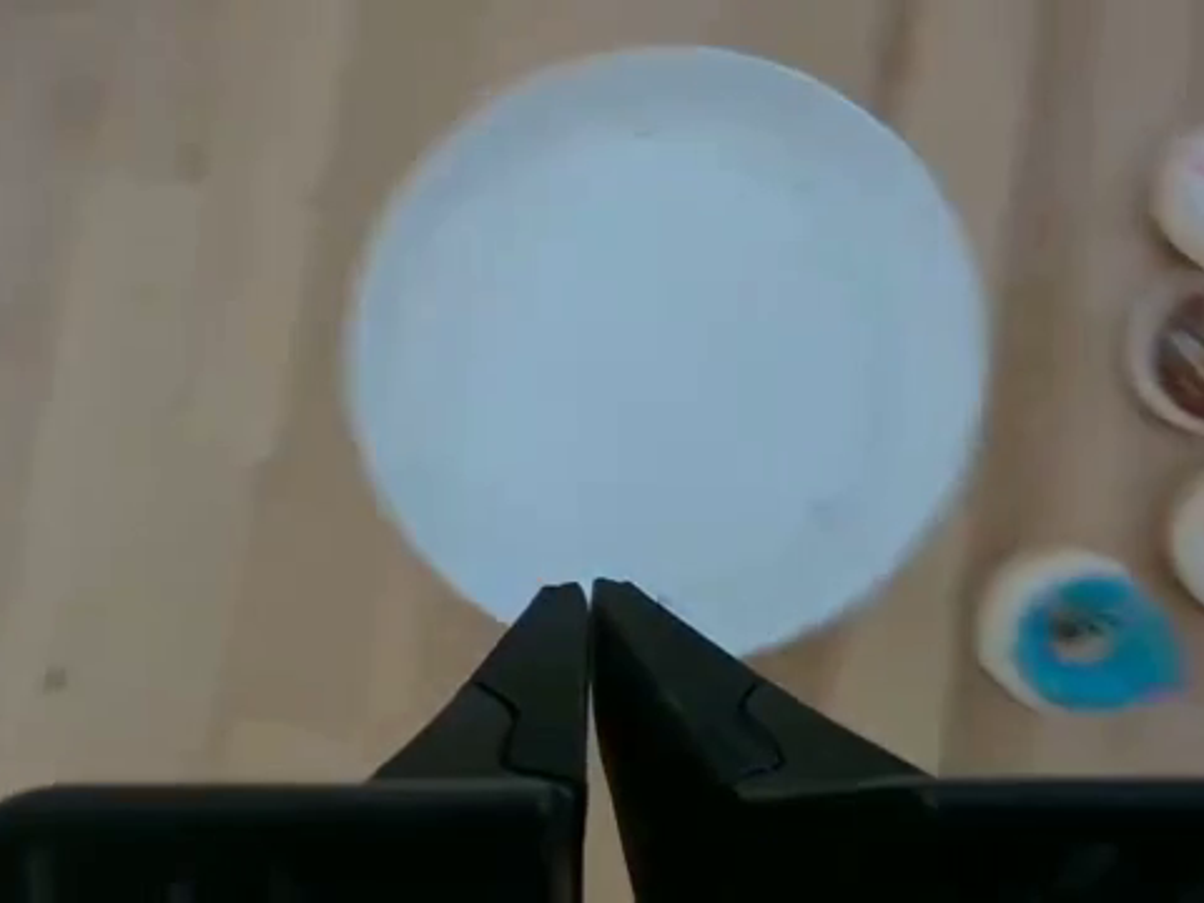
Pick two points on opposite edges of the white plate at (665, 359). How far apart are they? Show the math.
Actual size: about 20.0 cm
Edges: (358, 298), (981, 385)
Size in the image = sqrt((981 - 358)^2 + (385 - 298)^2) = 629 px
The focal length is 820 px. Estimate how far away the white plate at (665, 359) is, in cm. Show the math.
Distance from the camera = focal length * actual size / size in the image = 820 * 20.0 / 629 = 26.1 cm
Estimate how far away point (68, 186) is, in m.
0.31
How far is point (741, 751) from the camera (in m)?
0.06
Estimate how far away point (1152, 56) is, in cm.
26.4
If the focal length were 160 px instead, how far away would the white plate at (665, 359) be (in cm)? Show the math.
Distance from the camera = focal length * actual size / size in the image = 160 * 20.0 / 629 = 5.1 cm
